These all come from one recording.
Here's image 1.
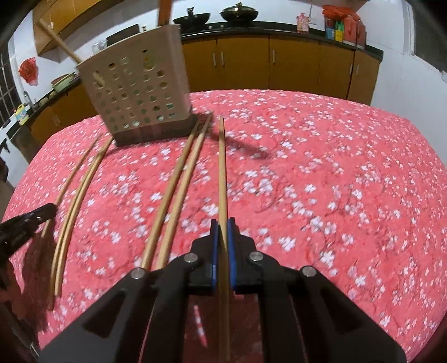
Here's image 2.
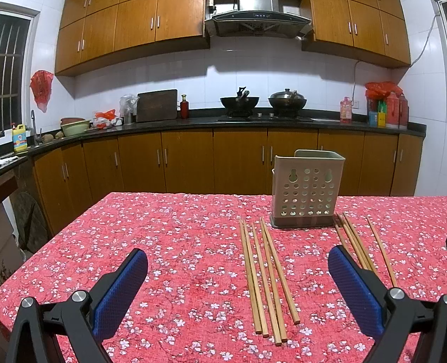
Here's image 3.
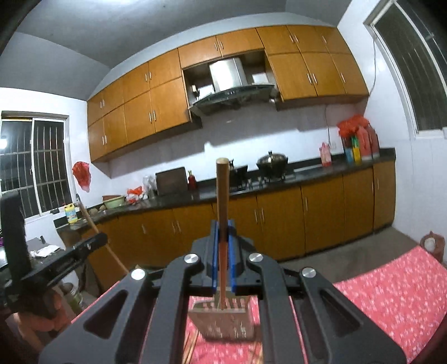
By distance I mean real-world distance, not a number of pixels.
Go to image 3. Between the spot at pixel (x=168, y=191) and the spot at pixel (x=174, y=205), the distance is 59 cm.
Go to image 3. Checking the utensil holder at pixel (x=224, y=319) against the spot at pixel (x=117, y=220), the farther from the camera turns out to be the spot at pixel (x=117, y=220).
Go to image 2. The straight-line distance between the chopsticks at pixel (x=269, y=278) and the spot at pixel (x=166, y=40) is 186 cm.
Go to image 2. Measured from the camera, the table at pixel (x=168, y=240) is 38 cm away.
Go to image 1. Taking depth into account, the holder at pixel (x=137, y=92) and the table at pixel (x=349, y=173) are 26 cm apart.
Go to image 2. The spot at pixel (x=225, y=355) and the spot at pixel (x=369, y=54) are 230 cm apart.
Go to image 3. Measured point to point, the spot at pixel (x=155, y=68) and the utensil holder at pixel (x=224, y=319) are 219 cm apart.
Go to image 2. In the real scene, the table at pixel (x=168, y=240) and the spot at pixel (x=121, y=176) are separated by 145 cm, point to point.
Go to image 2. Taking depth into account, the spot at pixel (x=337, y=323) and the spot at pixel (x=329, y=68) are 224 cm apart.
